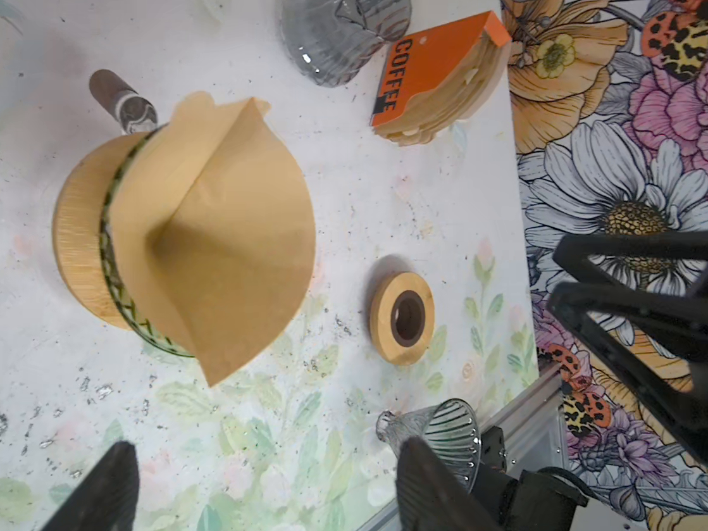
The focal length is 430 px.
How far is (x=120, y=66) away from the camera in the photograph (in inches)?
11.70

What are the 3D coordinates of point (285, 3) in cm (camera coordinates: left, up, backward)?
(6.8, 23.8, -38.9)

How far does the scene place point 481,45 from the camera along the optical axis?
1.575 feet

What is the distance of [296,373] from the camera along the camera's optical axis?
1.439ft

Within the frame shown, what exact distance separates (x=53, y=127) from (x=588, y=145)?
0.75 m

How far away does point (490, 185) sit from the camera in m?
0.69

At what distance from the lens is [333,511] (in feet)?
1.59

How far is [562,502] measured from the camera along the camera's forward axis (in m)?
0.54

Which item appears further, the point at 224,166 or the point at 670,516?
the point at 670,516

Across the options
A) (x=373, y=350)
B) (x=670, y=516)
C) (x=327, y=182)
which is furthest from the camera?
(x=670, y=516)

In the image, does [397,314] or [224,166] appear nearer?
[224,166]

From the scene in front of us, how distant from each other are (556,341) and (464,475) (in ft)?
1.39

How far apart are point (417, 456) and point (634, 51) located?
2.491 ft

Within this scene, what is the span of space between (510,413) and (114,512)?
2.431 ft

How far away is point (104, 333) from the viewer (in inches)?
11.90

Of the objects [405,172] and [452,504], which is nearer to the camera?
[452,504]

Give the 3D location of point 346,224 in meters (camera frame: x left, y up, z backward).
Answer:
(0.013, 0.044, -0.481)

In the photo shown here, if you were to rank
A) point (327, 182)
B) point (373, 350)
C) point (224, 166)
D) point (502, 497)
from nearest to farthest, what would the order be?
point (224, 166)
point (327, 182)
point (373, 350)
point (502, 497)

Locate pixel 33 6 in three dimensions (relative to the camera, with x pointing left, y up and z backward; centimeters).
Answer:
(22.8, 17.3, -25.2)

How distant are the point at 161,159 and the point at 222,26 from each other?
0.905ft

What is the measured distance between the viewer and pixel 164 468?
344 mm

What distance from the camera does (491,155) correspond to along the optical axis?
68.8cm

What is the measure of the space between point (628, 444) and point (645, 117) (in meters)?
0.49
